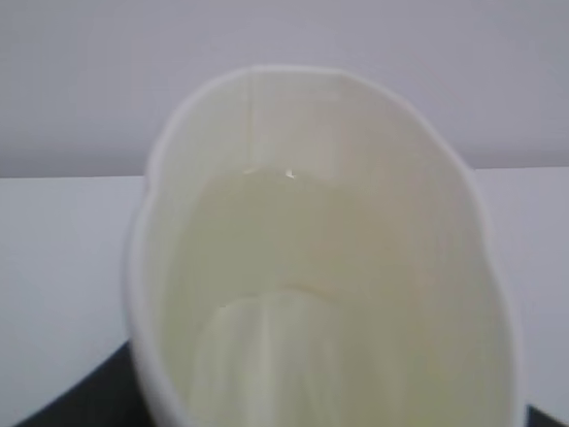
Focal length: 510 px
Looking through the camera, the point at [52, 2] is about 274 millimeters away.
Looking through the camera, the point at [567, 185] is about 423 millimeters away.
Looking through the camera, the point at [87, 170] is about 362 millimeters away.
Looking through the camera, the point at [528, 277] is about 320 millimeters away.
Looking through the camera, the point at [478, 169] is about 422 millimeters away.
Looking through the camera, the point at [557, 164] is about 481 millimeters away.
